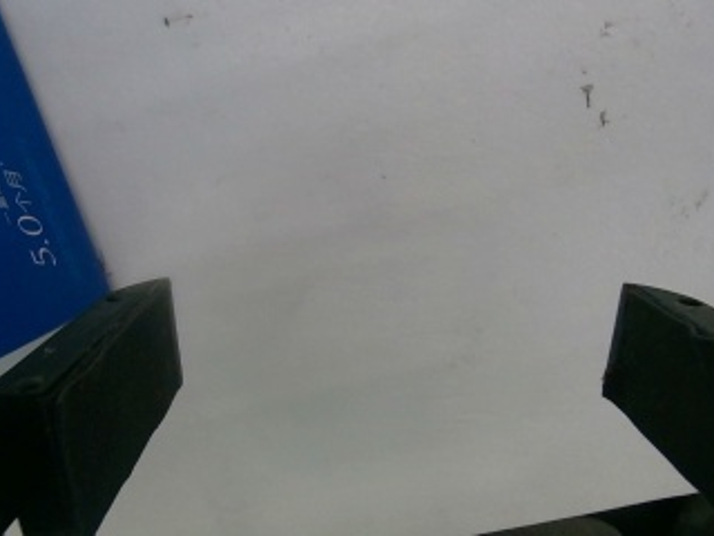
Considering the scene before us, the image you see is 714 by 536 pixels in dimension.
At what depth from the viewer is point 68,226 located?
0.16 metres

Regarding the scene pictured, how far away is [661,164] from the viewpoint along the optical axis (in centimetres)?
17.1

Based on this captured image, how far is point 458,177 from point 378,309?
2.22 inches

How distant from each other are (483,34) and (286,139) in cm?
7.5

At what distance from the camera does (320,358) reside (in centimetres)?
18.9

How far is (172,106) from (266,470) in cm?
14.7

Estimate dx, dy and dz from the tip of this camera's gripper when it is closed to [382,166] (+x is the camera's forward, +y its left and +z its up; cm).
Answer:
(5.9, -0.3, 4.4)

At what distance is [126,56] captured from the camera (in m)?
0.17

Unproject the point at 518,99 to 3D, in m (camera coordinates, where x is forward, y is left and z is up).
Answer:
(0.167, -0.055, 0.058)

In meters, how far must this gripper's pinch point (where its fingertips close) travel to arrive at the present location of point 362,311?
0.07

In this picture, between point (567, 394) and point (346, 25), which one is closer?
point (346, 25)

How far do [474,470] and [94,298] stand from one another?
0.16 metres

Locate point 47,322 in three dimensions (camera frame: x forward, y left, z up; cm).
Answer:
(14.2, 9.3, -1.6)

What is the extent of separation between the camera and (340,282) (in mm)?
182

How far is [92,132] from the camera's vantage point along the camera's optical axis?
0.561 feet

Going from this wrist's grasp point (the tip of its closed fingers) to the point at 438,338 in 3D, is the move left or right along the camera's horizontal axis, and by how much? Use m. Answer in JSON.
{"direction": "right", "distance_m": 0.025}

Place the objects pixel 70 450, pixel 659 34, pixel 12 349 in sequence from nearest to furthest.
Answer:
1. pixel 70 450
2. pixel 12 349
3. pixel 659 34

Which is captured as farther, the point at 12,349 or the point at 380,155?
the point at 380,155

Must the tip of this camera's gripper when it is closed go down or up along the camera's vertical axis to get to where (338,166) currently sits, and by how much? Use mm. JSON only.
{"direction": "up", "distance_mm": 44}

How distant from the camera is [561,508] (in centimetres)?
20.2

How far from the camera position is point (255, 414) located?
19.5 centimetres

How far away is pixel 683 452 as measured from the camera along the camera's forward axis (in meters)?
0.08

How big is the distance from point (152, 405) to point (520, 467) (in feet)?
0.54

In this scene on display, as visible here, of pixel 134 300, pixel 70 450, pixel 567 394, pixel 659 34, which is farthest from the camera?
pixel 567 394

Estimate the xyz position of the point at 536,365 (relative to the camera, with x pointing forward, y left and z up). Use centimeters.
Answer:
(18.8, -6.9, -3.7)

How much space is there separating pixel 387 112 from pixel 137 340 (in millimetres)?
121

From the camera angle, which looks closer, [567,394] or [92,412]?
[92,412]
